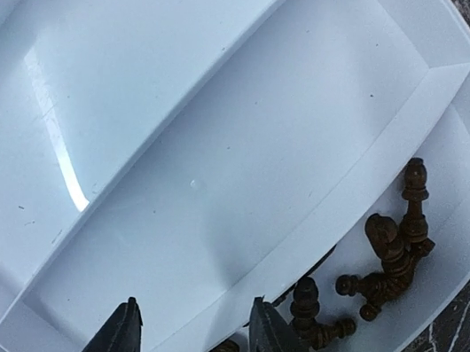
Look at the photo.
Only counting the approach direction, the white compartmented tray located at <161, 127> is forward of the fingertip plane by 6cm.
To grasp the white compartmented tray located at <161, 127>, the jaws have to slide left.
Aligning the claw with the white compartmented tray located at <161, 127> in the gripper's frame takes 1cm to the left and 4cm up.
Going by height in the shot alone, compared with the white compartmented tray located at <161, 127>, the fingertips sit lower.
